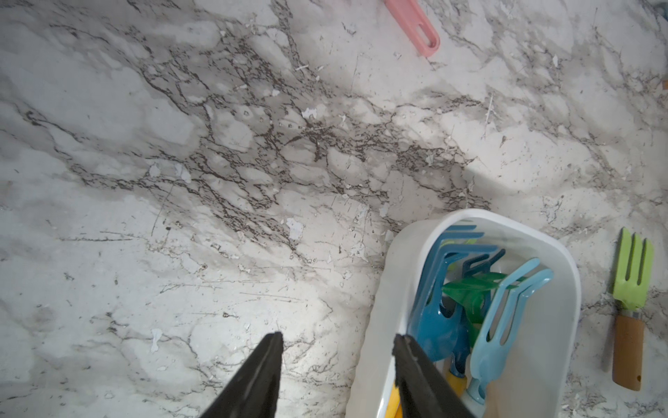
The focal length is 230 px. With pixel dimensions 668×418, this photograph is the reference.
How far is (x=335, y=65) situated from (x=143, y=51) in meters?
0.137

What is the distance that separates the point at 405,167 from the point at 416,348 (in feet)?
0.540

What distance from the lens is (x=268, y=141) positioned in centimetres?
18.4

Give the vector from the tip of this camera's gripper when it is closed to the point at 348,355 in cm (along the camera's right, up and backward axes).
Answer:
(1.0, -6.8, -11.2)

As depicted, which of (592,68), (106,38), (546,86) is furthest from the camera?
(592,68)

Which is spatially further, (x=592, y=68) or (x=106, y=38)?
(x=592, y=68)

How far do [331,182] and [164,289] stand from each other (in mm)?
145

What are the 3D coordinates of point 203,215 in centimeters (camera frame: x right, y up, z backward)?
(-9.8, -0.2, -17.3)

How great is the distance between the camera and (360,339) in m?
0.210

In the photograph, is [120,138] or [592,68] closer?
[120,138]

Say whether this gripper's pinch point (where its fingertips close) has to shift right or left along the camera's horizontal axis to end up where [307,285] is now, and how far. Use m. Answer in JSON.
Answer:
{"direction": "left", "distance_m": 0.025}

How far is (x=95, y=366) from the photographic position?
158 millimetres

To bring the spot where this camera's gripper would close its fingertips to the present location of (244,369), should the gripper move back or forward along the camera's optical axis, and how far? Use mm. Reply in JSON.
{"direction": "back", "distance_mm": 23}

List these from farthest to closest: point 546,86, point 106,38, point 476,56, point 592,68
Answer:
point 592,68
point 546,86
point 476,56
point 106,38

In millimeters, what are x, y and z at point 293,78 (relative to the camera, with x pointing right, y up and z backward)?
(-35, 100, -188)

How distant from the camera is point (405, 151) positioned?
0.713 feet

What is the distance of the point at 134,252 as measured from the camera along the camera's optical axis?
162 mm

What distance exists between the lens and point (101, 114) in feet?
0.508

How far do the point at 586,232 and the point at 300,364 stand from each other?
1.200ft

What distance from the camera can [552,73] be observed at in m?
0.267

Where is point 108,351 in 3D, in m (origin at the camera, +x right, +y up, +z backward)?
(-0.156, -0.089, -0.160)

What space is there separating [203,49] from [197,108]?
40 millimetres

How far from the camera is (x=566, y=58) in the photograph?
0.895ft

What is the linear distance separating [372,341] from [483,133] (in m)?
0.219

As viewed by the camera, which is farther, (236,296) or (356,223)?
(356,223)

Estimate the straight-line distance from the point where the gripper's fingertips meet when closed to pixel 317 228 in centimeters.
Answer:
11.0

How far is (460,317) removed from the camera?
0.201 m
